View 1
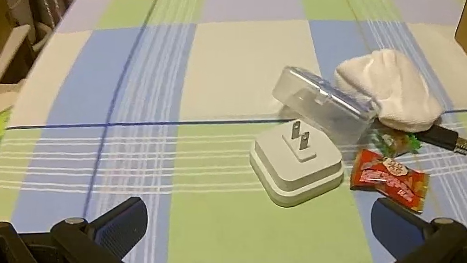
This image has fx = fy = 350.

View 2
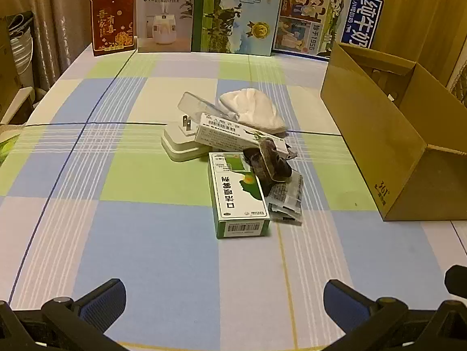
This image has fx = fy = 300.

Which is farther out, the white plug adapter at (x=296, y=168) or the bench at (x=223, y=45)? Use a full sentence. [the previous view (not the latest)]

Between the white plug adapter at (x=296, y=168) and the bench at (x=223, y=45), the more distant from the lens is the bench.

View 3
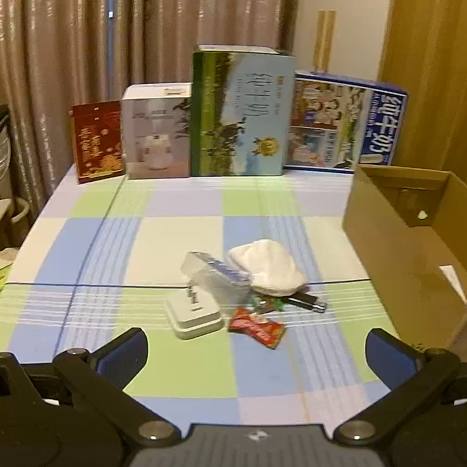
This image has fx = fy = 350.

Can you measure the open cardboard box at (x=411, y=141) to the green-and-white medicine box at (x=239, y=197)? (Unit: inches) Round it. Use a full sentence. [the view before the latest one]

The estimated distance from the green-and-white medicine box at (x=239, y=197) to the open cardboard box at (x=411, y=141) is 9 in.

